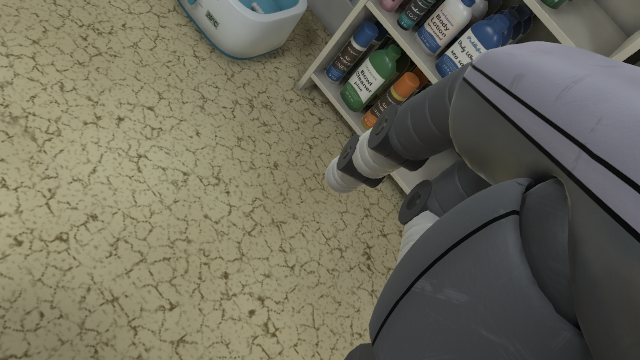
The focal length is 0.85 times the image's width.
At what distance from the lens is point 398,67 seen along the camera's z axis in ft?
5.105

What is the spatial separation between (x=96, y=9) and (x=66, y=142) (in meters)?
0.439

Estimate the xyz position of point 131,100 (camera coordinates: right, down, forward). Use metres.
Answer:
(-0.471, -0.199, 1.363)

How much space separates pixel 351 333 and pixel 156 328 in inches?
18.82

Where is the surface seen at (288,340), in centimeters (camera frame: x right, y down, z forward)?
(-7.2, 36.8, 124.9)

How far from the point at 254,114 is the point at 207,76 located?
16.8 cm

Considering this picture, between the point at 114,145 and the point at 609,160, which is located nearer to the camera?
the point at 609,160

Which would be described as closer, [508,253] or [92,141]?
[508,253]

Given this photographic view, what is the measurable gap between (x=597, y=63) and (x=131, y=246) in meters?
1.185

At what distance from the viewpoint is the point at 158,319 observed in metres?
1.125

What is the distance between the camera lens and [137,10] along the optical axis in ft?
5.002

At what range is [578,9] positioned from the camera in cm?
128.0

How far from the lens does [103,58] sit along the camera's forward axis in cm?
138.4

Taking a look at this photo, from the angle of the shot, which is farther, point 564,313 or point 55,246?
point 55,246

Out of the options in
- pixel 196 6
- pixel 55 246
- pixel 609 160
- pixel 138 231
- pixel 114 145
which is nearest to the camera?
pixel 609 160

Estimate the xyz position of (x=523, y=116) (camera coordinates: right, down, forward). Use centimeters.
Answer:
(3.3, -1.0, 8.9)

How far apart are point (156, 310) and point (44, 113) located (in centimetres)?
51.4

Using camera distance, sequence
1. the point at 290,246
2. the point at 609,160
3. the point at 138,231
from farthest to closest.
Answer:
the point at 290,246 → the point at 138,231 → the point at 609,160

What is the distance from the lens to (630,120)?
68mm

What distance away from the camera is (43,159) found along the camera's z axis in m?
1.172

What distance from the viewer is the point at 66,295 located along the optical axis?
1.059 m

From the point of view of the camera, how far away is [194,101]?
1.463 m
